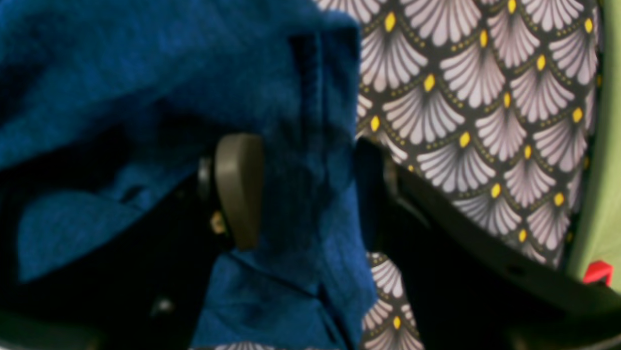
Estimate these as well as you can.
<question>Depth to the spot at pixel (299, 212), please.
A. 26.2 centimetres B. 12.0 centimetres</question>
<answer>B</answer>
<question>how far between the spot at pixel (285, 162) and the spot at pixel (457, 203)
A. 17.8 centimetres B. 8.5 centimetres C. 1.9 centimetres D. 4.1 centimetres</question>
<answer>B</answer>
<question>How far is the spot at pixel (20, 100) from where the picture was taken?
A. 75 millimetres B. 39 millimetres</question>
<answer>A</answer>
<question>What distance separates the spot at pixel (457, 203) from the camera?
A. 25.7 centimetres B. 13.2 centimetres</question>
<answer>B</answer>
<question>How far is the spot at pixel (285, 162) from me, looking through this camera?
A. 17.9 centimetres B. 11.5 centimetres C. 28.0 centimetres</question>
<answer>B</answer>
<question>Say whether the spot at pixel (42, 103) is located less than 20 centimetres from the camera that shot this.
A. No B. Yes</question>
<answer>B</answer>
